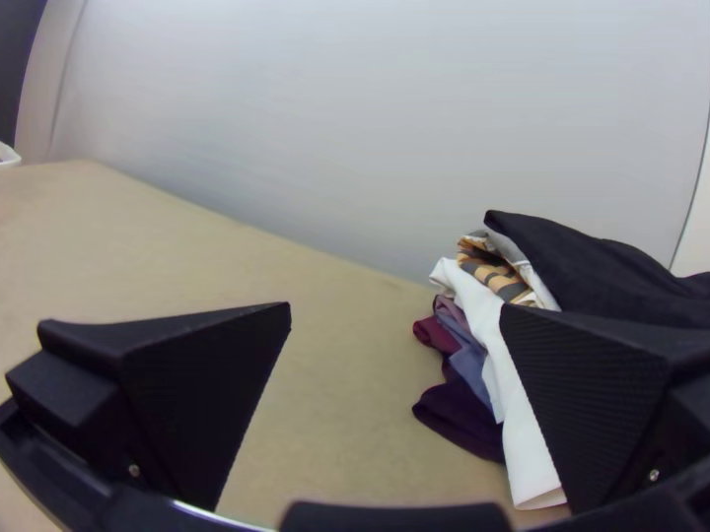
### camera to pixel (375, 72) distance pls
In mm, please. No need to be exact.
530 mm

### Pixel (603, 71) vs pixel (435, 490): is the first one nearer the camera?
no

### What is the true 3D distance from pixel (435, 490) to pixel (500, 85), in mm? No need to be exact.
592 mm

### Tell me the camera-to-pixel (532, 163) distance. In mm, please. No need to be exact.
520 mm

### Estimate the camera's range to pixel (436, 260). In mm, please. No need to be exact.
609 mm

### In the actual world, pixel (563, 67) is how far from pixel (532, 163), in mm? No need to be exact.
200 mm

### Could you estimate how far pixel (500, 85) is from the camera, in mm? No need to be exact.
489 mm

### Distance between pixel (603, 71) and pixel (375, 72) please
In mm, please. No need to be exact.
444 mm

